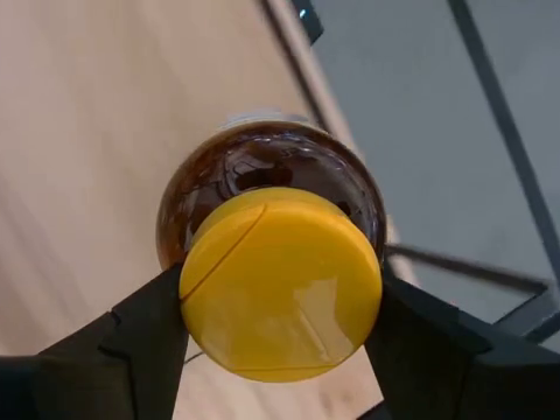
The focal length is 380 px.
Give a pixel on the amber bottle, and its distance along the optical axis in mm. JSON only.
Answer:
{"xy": [273, 246], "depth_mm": 83}

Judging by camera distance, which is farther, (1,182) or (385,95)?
(385,95)

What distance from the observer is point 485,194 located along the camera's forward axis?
4.612 feet

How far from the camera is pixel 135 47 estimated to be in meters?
0.239

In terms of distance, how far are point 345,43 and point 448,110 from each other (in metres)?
0.423

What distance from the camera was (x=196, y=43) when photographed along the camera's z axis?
0.824 feet

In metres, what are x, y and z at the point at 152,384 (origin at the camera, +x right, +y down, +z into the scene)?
(-0.024, 0.033, 0.068)

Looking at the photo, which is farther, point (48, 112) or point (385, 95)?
point (385, 95)

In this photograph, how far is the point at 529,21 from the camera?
1426 millimetres

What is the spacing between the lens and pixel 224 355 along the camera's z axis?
0.297 ft

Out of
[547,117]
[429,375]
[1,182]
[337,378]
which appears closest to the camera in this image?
[429,375]

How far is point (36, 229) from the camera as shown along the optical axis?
225 millimetres

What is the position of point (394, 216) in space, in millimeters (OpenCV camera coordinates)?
(374, 22, 1299)

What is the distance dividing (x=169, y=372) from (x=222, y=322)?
0.052 ft

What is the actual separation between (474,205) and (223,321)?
1474 mm

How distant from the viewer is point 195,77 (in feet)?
0.824

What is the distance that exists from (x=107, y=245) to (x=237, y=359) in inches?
7.06

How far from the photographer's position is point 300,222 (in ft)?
0.270
